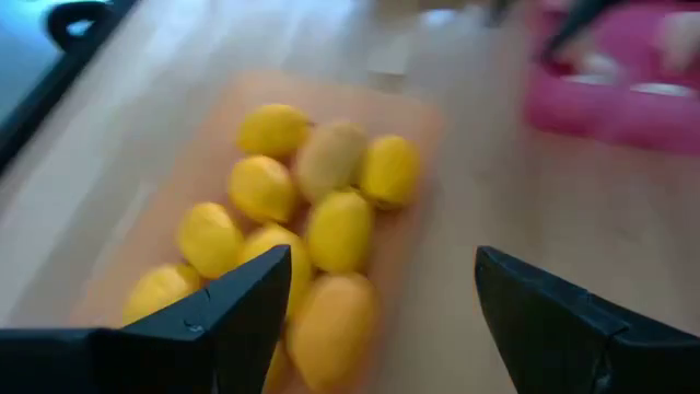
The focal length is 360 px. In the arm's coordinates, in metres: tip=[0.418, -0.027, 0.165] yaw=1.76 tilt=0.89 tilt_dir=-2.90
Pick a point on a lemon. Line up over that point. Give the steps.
Lemon: at (260, 187)
Going straight down, the gripper lands at: (383, 347)
Error right in the picture ≈ -0.088 m
Error up in the picture ≈ 0.108 m
Picture right, in the arm's axes = (cos(yaw), sin(yaw)) = (cos(1.76), sin(1.76)) = (-0.188, 0.982)
Picture up, in the arm's axes = (-sin(yaw), cos(yaw)) = (-0.982, -0.188)
Move = error right * picture right + error up * picture up = -0.088 * (-0.188, 0.982) + 0.108 * (-0.982, -0.188) = (-0.090, -0.107) m
Goal = tip + move = (0.418, -0.027) + (-0.090, -0.107) = (0.328, -0.134) m
Length of the move = sqrt((-0.090)^2 + (-0.107)^2) = 0.140 m
Lined up before moving (within 0.02 m)? 0.140 >= 0.02, so no
